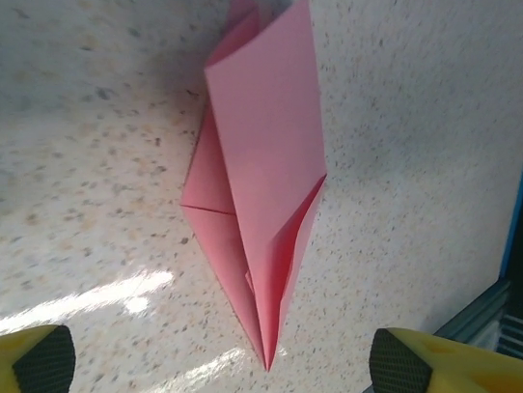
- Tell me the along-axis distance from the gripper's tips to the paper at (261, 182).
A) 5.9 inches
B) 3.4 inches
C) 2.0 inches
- B
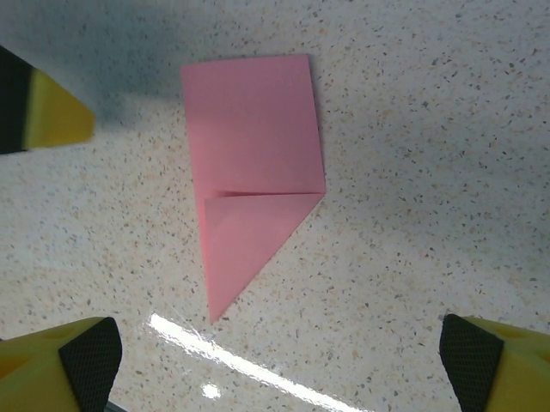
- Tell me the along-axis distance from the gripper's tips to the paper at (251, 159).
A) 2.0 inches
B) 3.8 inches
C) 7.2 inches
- C
